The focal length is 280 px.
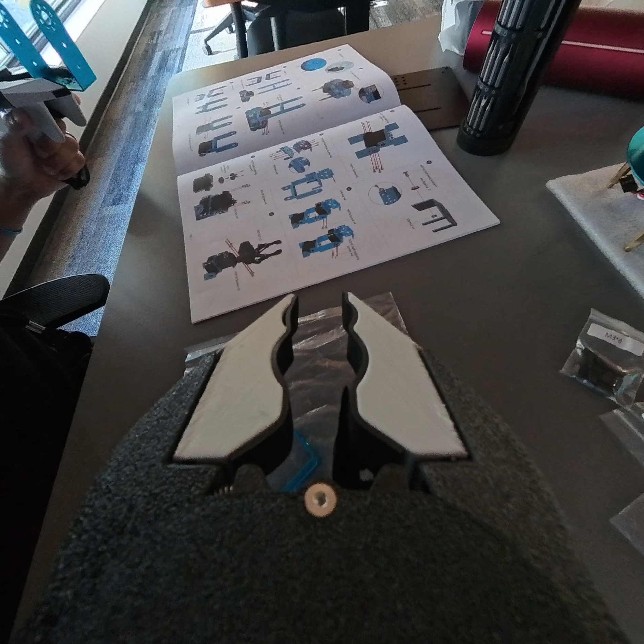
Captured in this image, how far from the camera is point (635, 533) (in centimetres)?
14.1

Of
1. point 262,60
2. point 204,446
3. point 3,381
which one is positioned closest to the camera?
point 204,446

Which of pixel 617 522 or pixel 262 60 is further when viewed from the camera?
pixel 262 60

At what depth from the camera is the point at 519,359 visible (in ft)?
0.624

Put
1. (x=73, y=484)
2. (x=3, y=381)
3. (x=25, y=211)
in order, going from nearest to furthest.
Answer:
(x=73, y=484) → (x=3, y=381) → (x=25, y=211)

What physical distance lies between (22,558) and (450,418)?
0.295 m

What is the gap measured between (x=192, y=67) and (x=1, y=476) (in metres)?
3.162

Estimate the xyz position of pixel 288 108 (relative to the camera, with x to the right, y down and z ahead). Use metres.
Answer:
(-0.041, -0.270, 0.352)

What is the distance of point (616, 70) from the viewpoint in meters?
0.278

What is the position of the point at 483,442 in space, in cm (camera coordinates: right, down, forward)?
(3.9, 2.9, 6.5)

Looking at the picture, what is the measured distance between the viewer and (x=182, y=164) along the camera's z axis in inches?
13.52

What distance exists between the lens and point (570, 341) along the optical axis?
0.626ft

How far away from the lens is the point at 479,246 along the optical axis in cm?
23.7

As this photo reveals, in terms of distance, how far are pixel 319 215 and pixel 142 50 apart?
3.779 meters

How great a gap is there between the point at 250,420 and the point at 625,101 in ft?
1.598

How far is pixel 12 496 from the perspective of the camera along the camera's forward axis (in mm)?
203

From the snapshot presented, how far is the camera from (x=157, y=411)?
0.074 m

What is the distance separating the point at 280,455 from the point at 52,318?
1.715 feet

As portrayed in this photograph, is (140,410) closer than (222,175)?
Yes

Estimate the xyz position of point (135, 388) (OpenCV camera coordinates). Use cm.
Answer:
(-14.7, 5.3, 21.9)

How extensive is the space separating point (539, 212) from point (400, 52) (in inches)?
13.63

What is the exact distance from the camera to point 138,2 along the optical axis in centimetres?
284.7

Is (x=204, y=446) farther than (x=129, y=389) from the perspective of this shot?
No
